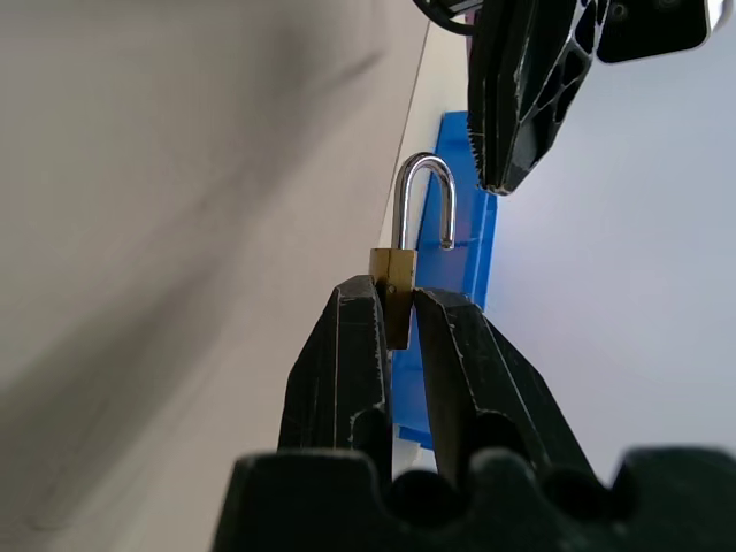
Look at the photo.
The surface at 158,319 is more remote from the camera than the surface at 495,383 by 0.067m.
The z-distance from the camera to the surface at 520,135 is 0.122m.
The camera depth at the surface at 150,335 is 0.130m.
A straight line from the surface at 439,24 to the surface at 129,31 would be 0.111m long.
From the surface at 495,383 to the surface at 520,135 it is 0.081m.
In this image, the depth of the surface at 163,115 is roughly 0.131m.
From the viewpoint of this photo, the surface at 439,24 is 0.173m away.
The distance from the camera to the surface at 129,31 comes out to 0.117m.
